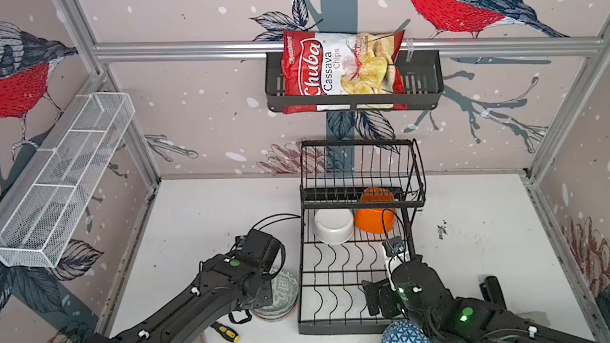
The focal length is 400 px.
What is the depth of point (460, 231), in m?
1.093
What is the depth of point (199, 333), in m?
0.543
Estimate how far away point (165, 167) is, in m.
1.257
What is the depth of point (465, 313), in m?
0.597
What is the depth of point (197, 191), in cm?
122.3
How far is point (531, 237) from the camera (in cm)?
108.8
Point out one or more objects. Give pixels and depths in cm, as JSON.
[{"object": "white ceramic bowl", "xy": [330, 225], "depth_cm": 102.2}, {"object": "yellow black screwdriver", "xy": [225, 331], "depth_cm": 89.4}]
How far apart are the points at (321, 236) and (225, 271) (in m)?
0.449
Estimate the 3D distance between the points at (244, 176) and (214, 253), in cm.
30.1
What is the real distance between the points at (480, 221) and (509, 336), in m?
0.624
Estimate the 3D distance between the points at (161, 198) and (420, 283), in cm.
89.2
